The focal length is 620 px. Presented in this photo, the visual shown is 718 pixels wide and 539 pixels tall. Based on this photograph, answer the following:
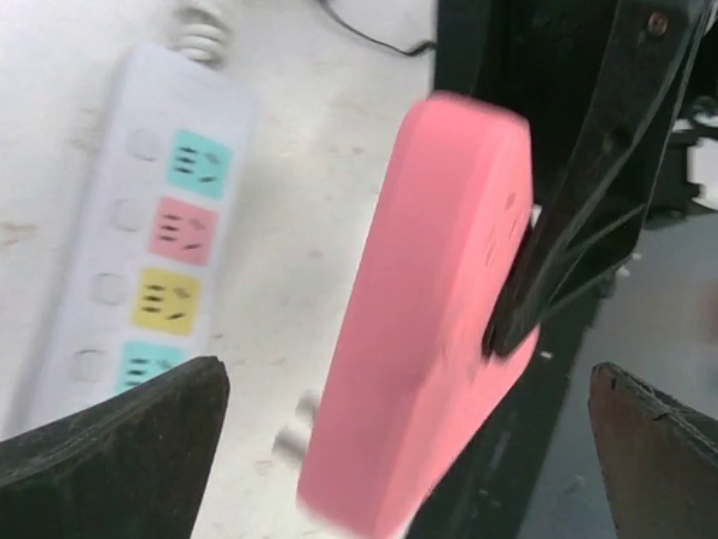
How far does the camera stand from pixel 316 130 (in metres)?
0.469

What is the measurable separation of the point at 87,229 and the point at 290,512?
0.232 meters

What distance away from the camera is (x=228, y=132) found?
39.4cm

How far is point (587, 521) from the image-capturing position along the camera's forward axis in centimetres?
63.4

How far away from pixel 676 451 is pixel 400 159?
10.4cm

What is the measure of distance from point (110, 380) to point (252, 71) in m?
0.227

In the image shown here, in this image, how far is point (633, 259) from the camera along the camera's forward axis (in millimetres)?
722

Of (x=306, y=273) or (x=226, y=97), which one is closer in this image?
(x=226, y=97)

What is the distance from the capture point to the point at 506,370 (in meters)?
0.248

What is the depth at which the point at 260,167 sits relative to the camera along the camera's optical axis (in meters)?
0.440

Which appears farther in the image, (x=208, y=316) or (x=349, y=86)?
(x=349, y=86)

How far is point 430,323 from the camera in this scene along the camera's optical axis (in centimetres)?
16.1

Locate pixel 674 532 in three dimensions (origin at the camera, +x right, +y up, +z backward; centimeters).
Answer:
(5.0, -4.2, -9.1)

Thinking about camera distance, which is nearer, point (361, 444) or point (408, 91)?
point (361, 444)

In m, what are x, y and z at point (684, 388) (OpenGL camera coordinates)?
(0.441, -0.161, -0.783)

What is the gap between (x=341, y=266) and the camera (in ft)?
1.555

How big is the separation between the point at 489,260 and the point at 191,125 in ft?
0.845

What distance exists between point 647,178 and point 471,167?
0.089 metres

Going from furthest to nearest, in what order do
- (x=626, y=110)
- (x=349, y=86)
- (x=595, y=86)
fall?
(x=349, y=86) > (x=595, y=86) > (x=626, y=110)

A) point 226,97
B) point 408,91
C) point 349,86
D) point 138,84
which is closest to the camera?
point 138,84

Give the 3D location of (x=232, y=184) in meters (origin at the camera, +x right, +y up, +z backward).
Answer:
(-0.077, 0.052, -0.393)

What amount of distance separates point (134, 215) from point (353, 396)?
9.22 inches

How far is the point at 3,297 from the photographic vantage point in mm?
346
